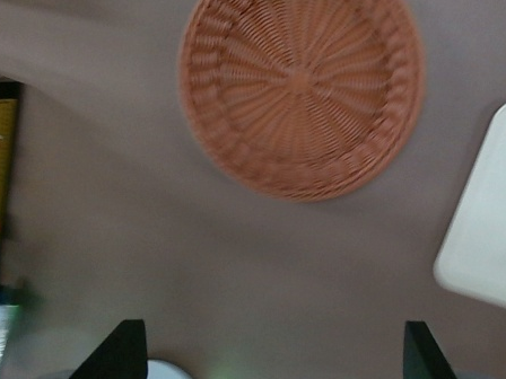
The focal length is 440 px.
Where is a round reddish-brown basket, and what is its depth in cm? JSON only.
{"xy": [302, 61], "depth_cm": 55.3}
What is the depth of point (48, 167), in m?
0.644
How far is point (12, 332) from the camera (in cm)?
72.2
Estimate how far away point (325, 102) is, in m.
0.562
